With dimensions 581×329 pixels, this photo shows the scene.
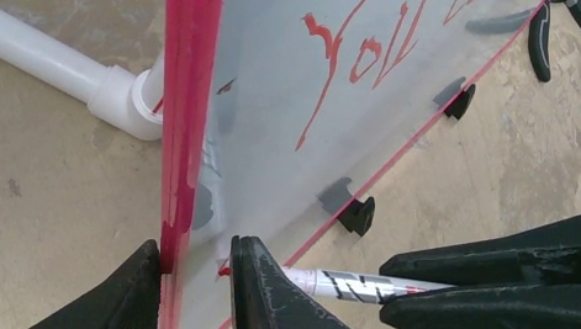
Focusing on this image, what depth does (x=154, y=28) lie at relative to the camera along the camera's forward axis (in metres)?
0.355

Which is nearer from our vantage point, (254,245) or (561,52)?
(254,245)

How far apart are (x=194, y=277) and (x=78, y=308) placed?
6.1cm

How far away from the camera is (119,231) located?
0.309m

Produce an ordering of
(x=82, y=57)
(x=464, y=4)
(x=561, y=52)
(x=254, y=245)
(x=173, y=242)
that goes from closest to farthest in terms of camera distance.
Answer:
1. (x=173, y=242)
2. (x=254, y=245)
3. (x=464, y=4)
4. (x=82, y=57)
5. (x=561, y=52)

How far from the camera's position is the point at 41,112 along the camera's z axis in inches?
11.96

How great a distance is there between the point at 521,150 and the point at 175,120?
0.466 metres

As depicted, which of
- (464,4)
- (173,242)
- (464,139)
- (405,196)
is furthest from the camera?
(464,139)

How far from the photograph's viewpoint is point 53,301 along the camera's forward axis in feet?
0.925

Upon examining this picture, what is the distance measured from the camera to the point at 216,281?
173 mm

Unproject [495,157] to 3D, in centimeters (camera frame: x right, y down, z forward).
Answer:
(17.6, -0.7, 48.1)

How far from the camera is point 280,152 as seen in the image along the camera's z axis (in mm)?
140

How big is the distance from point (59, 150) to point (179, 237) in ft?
0.707

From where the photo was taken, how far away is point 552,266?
18.0 centimetres

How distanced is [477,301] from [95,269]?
0.695 ft

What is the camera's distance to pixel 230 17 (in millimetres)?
81

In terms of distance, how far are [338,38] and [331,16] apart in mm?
11

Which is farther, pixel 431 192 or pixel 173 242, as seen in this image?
pixel 431 192

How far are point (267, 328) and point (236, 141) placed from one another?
0.040 metres

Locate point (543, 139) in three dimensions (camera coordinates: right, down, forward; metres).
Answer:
(0.232, -0.023, 0.517)

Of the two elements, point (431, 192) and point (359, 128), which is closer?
point (359, 128)

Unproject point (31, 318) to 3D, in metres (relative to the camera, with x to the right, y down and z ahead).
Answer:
(-0.141, 0.084, 0.274)

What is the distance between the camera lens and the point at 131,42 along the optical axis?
344mm
